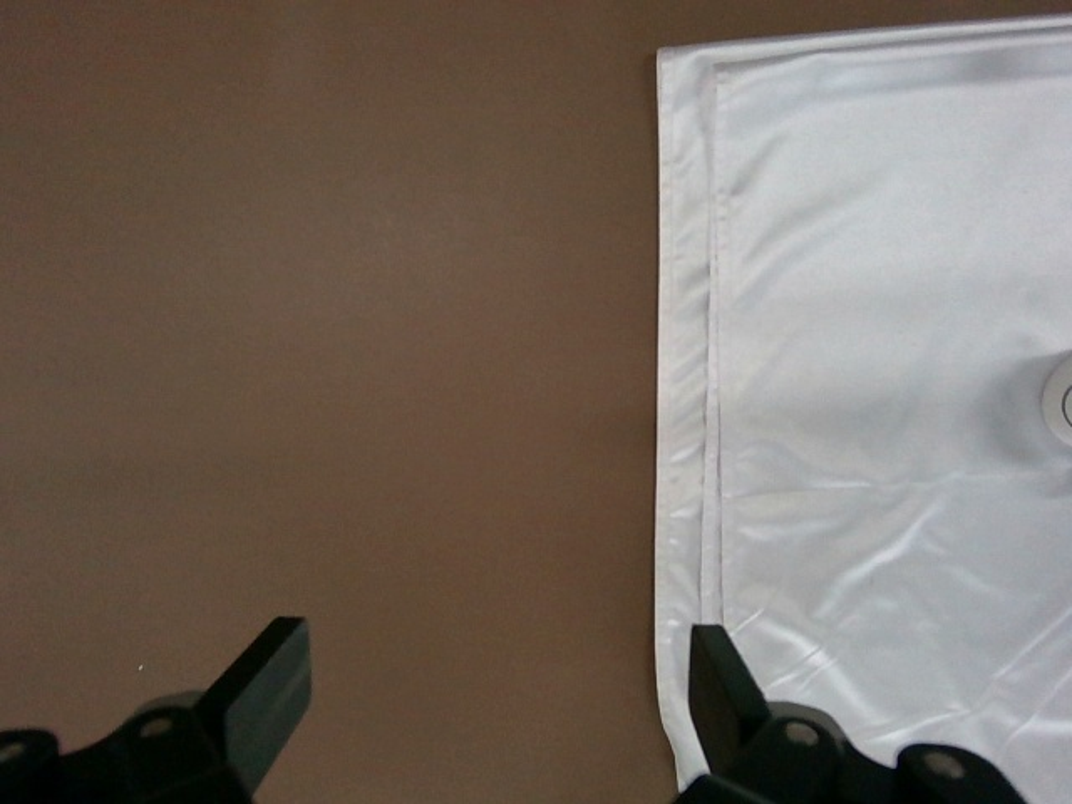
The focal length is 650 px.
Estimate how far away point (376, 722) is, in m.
0.637
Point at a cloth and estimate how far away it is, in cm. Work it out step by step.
Position in the image: (865, 489)
Edges: (659, 410), (1039, 410)
Size in pixels = 1039 - 659 = 380 px
Physical size ≈ 31.7 cm
Depth = focal length * physical size / size in pixels = 650 * 31.7 / 380 = 54.2 cm
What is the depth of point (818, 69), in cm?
49.4
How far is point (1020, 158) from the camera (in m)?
0.499
